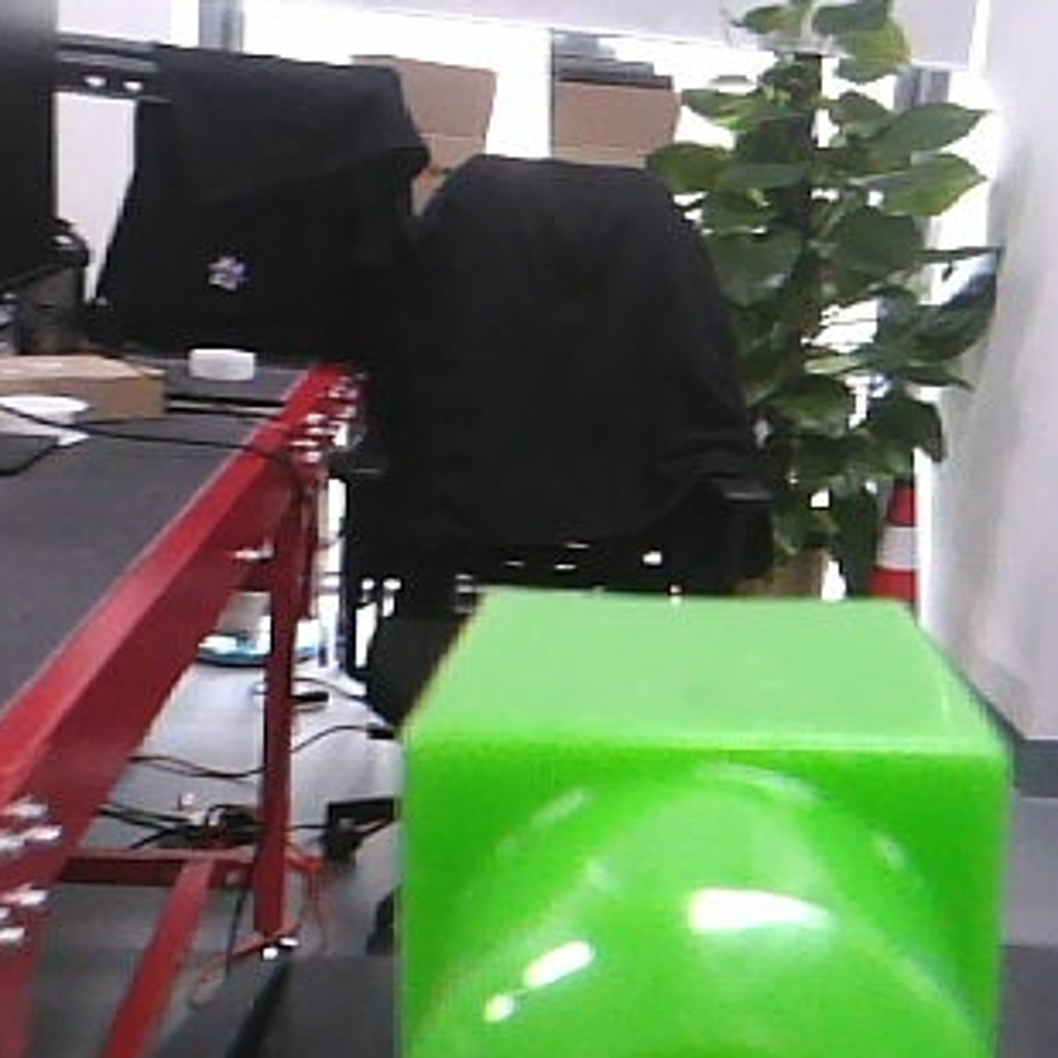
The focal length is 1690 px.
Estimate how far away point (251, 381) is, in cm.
239.7
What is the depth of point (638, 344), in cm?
272.6
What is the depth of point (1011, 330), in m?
3.445
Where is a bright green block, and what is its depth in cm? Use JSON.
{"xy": [700, 1032], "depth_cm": 7.7}
